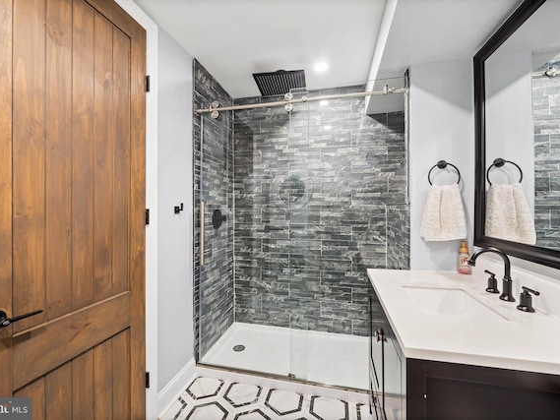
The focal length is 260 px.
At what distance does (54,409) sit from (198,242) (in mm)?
1203

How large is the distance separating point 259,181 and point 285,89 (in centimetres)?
99

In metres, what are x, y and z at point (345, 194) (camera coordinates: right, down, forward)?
(0.62, -0.15, 2.46)

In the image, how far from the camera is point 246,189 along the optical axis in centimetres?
228

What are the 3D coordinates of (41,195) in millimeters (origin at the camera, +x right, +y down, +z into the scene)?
(-929, -57, 1018)

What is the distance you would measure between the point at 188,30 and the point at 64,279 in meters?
1.64

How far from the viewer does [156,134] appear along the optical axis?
1.62 m

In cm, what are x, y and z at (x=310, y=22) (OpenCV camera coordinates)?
(19, -117, 164)

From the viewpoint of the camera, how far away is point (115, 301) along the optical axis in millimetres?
1366

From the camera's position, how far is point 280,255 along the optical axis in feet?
7.23

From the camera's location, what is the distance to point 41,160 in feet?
3.34

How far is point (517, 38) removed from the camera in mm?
1308

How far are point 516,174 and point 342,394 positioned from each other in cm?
172

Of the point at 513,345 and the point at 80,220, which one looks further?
the point at 80,220

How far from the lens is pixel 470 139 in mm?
1689

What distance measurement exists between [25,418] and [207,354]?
1.31m

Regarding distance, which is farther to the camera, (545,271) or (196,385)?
(196,385)

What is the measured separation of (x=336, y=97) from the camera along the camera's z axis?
75.3 inches

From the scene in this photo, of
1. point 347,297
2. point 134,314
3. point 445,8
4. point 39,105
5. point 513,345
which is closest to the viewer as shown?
point 513,345

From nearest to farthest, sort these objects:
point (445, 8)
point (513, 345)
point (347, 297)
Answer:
point (513, 345), point (445, 8), point (347, 297)

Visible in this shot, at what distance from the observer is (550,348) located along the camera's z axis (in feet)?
2.65

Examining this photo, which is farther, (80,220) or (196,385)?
(196,385)

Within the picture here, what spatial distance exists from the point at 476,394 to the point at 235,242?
189 cm
